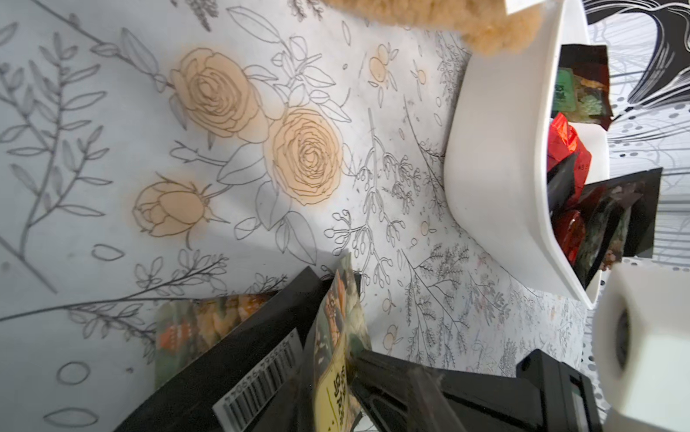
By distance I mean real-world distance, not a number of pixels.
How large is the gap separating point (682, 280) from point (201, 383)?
0.460 ft

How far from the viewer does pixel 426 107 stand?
0.19 m

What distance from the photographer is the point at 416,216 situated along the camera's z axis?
18.3cm

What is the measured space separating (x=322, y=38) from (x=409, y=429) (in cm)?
14.8

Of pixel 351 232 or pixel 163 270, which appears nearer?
pixel 163 270

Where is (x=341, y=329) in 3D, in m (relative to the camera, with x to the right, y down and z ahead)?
(-0.001, 0.046, 0.127)

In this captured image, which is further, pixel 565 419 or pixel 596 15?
pixel 596 15

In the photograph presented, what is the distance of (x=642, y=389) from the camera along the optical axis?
2.75 inches

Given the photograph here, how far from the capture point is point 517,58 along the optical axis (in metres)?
0.17

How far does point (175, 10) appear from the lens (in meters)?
0.09

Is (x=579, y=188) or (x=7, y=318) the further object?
(x=579, y=188)

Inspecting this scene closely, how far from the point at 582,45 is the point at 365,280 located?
18.7 cm

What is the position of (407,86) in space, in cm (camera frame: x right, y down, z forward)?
(3.7, -7.2, 17.4)

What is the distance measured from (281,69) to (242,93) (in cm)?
2.1

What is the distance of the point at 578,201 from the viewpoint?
26.1cm

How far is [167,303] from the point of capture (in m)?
0.09

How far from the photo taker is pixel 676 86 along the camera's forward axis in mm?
478

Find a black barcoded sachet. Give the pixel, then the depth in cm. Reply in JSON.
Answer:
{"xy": [224, 387], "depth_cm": 9.5}
